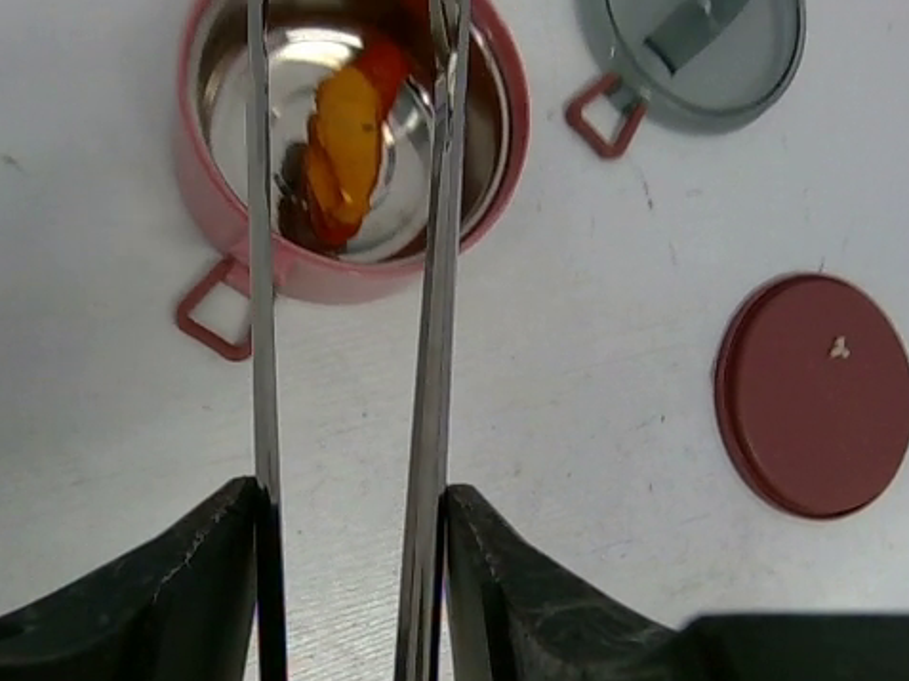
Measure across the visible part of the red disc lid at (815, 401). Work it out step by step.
True size ≈ 13.9 cm
Edge pixels: (815, 275), (815, 517)
Size in the image = 517 - 275 = 242 px
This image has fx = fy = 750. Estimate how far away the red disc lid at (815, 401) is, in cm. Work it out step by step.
Depth = focal length × true size / size in the image = 750 × 13.9 / 242 = 43.1 cm
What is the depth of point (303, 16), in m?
0.318
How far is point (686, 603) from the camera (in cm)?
40.5
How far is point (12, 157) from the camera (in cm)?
31.4
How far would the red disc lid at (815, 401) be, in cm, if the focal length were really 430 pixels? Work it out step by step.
Depth = focal length × true size / size in the image = 430 × 13.9 / 242 = 24.7 cm
